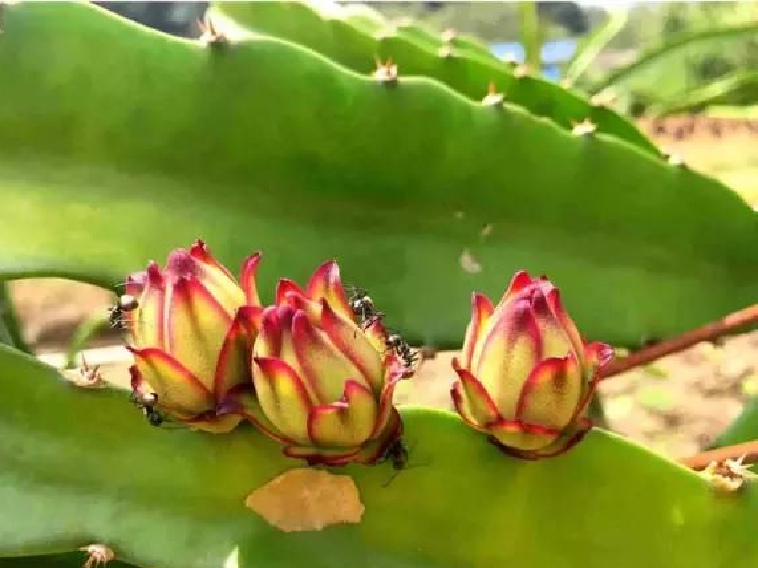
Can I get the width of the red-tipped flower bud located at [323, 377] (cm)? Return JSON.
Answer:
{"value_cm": 2.7}
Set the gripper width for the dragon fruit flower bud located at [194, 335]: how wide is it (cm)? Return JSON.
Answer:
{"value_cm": 2.1}
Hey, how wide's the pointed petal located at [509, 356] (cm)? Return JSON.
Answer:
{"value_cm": 1.0}
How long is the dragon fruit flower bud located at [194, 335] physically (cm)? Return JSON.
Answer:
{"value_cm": 3.2}
